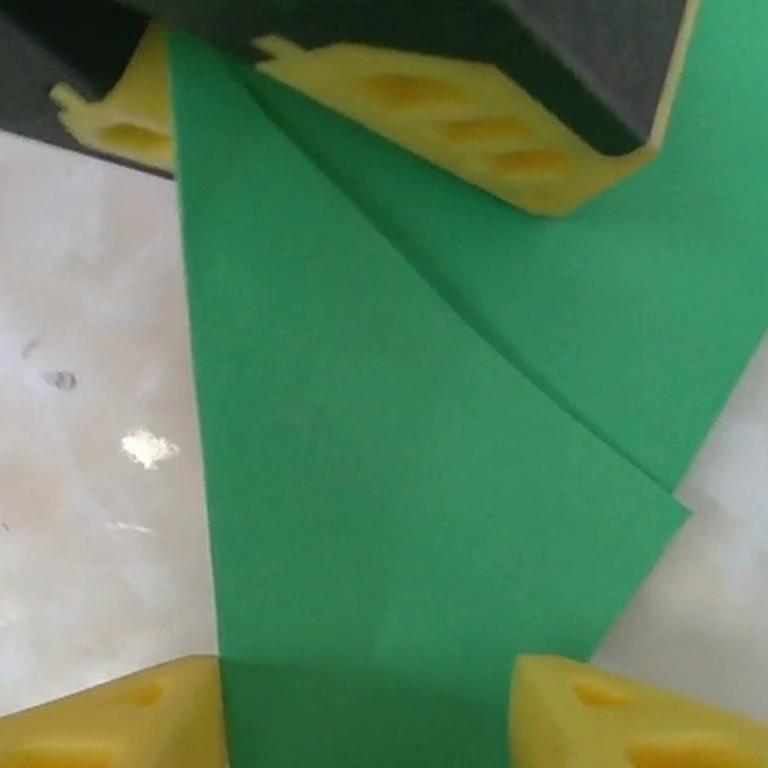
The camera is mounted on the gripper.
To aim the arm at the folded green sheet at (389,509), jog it 0.2cm right and 1.2cm up.
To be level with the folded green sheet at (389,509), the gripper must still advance 2.1cm.
